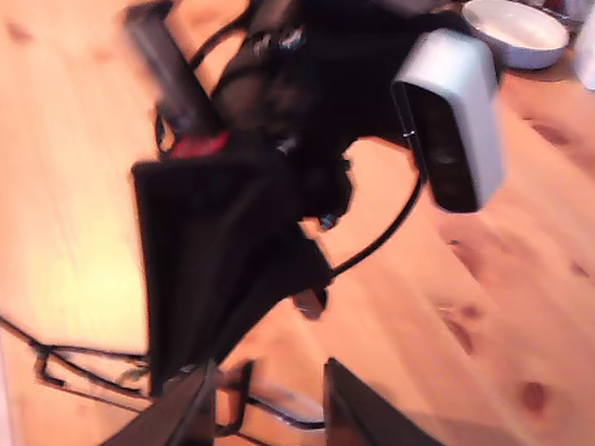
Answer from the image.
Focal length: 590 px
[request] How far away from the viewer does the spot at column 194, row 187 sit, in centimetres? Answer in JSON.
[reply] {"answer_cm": 20.9}
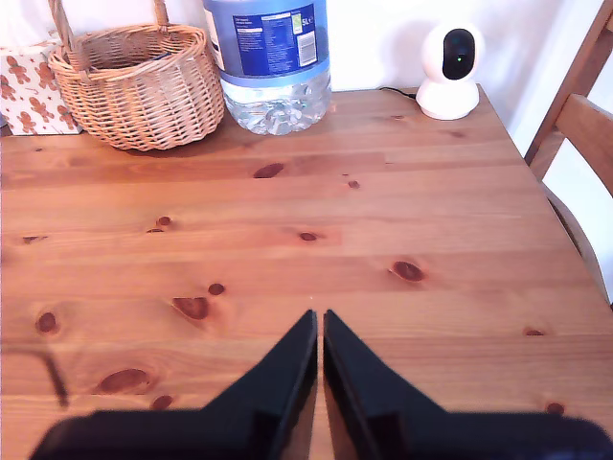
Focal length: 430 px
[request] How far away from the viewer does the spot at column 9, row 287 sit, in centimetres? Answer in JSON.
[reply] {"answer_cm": 43.3}
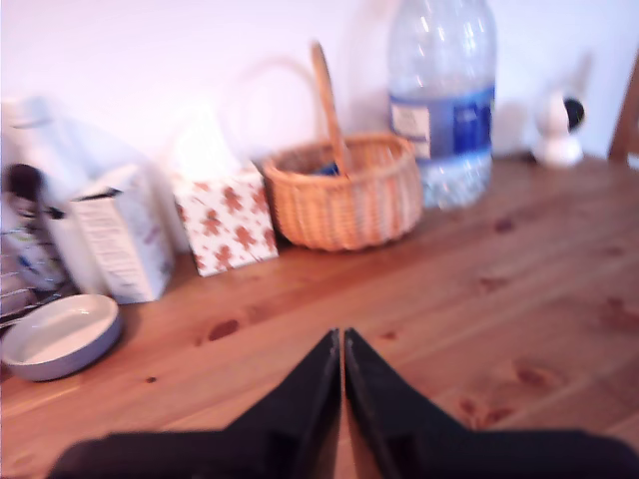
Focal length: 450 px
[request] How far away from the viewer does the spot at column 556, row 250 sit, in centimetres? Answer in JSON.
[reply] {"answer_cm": 57.7}
